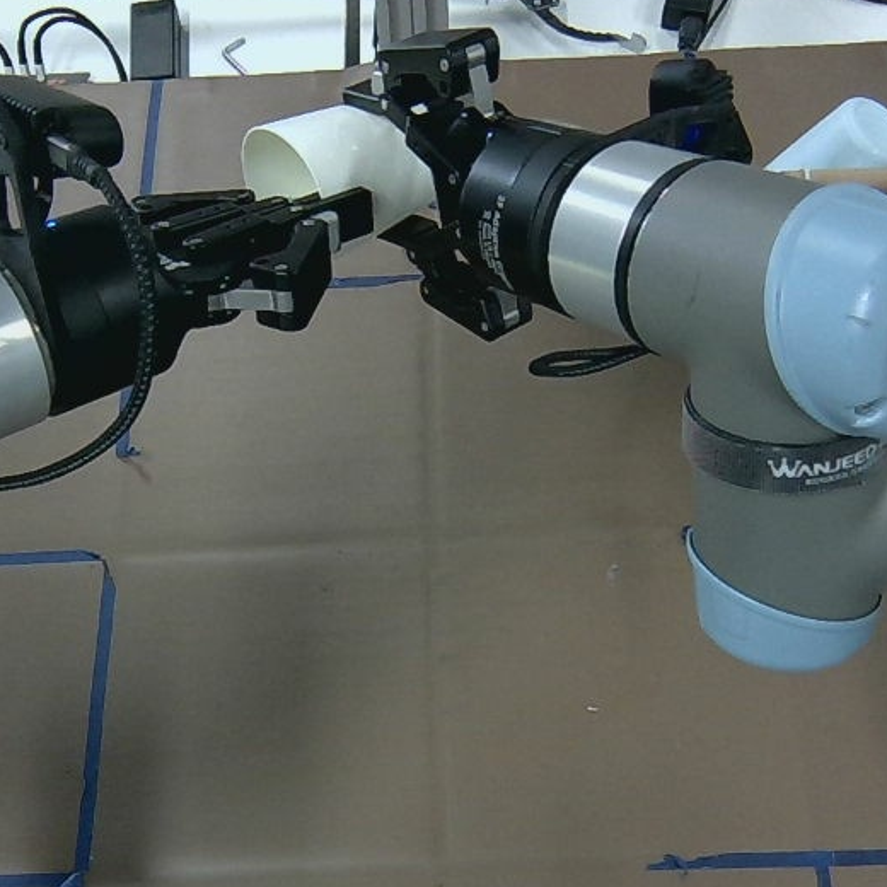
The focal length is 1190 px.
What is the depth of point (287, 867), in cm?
79.4
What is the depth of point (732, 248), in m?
0.40
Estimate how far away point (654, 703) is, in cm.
82.8
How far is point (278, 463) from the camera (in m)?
0.92
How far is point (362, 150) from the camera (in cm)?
57.2
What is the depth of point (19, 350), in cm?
45.1
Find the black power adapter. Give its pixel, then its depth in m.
(159, 31), 1.217 m
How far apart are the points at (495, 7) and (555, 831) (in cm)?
85.6
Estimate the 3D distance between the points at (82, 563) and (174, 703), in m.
0.14
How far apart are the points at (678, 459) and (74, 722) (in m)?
0.48
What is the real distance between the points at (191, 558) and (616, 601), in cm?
31.5
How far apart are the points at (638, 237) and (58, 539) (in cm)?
59.4
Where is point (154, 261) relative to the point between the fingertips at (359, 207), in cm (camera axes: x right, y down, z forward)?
-7.8, 5.1, -9.8
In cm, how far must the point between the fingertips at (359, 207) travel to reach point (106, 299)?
16.0
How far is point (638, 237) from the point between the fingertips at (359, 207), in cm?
18.6
